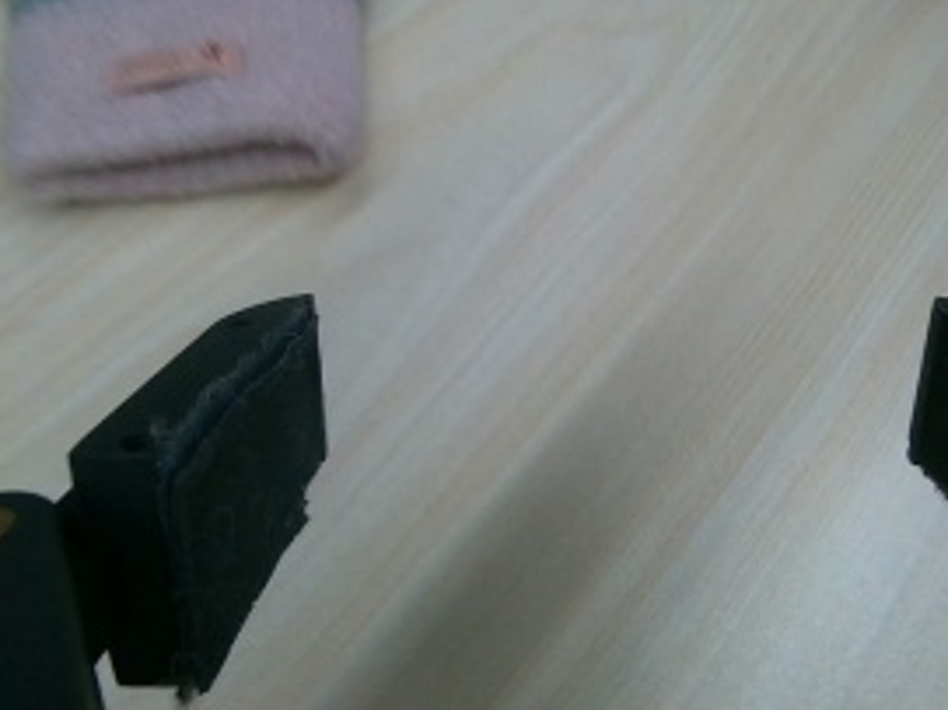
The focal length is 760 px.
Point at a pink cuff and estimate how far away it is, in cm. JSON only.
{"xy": [183, 82], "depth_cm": 17.1}
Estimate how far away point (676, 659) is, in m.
0.151
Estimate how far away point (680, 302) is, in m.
0.184
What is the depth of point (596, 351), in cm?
17.7
